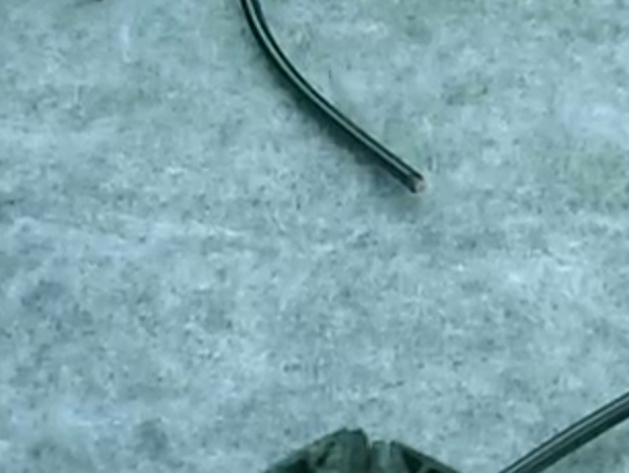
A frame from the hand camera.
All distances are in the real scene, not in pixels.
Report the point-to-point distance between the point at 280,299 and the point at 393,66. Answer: 5.5 cm
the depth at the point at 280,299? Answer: 17.1 cm
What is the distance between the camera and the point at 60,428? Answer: 16.7 cm
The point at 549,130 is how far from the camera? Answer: 17.8 cm
